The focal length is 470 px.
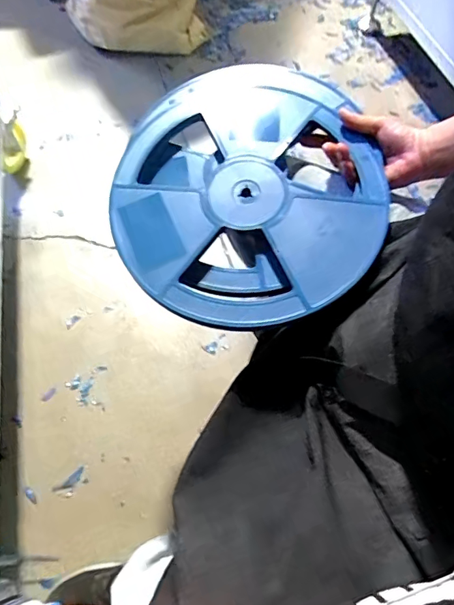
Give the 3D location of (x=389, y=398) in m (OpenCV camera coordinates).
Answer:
(0.142, 0.084, 0.413)

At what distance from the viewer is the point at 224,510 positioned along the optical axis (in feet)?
1.389

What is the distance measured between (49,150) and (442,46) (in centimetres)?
109.4

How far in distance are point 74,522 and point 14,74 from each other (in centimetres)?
97.7

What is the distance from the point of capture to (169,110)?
0.601 metres

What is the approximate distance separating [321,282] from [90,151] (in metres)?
0.852

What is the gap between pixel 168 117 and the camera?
594 millimetres

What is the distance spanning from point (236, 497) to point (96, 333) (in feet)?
1.890

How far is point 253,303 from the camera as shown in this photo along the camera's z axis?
1.671ft

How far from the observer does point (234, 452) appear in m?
0.495

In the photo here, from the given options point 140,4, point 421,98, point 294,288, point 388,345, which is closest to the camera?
point 388,345

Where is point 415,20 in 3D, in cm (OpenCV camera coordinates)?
(51.3, -76.7, 127.9)

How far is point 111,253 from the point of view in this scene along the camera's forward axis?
39.50 inches

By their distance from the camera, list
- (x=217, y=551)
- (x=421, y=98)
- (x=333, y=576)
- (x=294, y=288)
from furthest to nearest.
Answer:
(x=421, y=98) > (x=294, y=288) > (x=217, y=551) > (x=333, y=576)

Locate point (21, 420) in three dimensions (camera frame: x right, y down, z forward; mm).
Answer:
(-359, 206, 824)

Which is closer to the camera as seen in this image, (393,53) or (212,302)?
(212,302)

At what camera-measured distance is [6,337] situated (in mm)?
875

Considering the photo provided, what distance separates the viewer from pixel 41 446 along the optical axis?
0.812 metres

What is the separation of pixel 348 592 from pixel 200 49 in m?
1.298

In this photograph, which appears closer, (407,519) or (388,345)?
(407,519)

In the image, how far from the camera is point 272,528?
0.386 metres

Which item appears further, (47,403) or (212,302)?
(47,403)

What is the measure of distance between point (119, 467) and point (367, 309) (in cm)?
54.1
